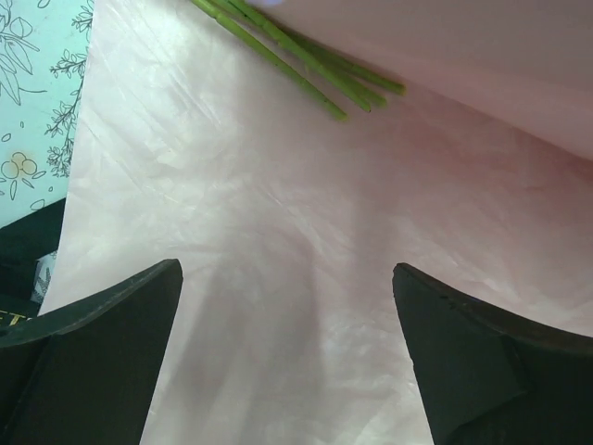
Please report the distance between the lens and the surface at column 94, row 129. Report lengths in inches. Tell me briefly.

About 7.7 inches from the camera.

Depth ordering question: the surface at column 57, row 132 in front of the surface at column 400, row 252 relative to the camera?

Yes

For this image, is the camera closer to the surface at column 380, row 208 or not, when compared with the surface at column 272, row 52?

No

